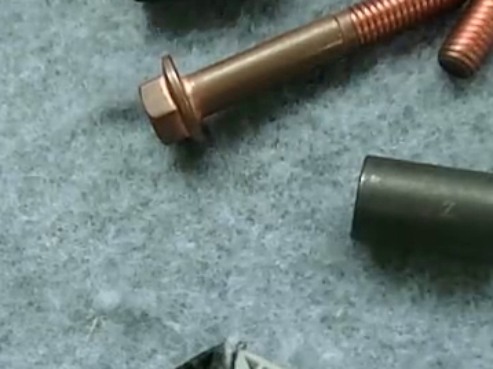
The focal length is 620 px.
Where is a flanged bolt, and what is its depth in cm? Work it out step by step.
Position in the image: (289, 55)
Edges: (145, 109), (452, 9)
Span in pixels = √((452 - 145)² + (109 - 9)²) = 323 px
Real span ≈ 7.1 cm
Depth = focal length × real span / span in pixels = 620 × 7.1 / 323 = 13.6 cm
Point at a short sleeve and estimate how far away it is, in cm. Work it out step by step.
Position in the image: (448, 209)
Edges: (440, 255), (452, 168)
Span in pixels = √((452 - 440)² + (255 - 168)²) = 88 px
Real span ≈ 1.8 cm
Depth = focal length × real span / span in pixels = 620 × 1.8 / 88 = 12.7 cm
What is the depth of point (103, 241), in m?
0.15
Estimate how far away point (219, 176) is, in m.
0.14
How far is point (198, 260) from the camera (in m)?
0.14
